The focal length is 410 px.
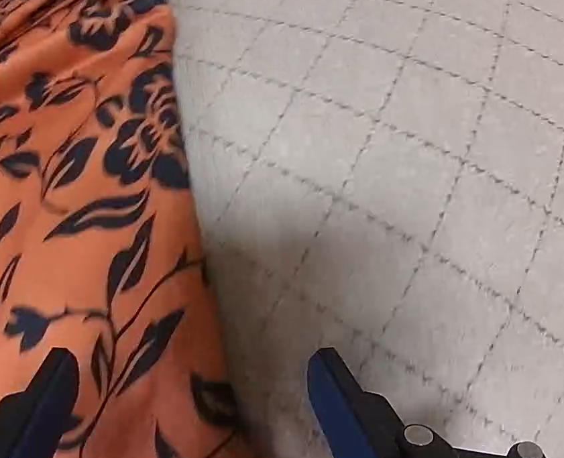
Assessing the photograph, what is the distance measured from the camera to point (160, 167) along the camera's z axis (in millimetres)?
159

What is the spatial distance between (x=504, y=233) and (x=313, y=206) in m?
0.07

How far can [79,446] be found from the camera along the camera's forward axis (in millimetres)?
125

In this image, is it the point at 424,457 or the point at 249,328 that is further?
the point at 249,328

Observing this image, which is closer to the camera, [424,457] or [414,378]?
[424,457]

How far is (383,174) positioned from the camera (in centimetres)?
14.2

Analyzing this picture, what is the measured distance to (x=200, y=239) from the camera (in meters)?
0.15

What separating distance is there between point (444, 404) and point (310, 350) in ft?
0.15

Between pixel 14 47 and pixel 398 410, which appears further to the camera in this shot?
pixel 14 47

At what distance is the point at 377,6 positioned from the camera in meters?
0.17

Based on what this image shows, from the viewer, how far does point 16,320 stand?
146mm

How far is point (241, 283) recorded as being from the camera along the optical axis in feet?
0.46

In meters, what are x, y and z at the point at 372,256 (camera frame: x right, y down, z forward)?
(0.030, 0.009, 0.133)

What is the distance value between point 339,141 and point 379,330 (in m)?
0.07

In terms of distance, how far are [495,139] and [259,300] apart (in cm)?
10.3

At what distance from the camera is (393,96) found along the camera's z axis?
0.15 m

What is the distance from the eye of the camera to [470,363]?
0.11m

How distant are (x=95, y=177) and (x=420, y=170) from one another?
13.0 cm

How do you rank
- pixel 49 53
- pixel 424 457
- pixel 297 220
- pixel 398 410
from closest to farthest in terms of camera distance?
pixel 424 457 → pixel 398 410 → pixel 297 220 → pixel 49 53

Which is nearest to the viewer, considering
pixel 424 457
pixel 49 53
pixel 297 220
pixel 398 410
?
pixel 424 457

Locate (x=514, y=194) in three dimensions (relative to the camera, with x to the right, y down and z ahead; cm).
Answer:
(8.2, -1.2, 12.8)

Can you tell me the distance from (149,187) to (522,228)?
13.8cm

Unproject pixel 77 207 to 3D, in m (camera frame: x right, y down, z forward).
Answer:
(-0.085, -0.009, 0.159)
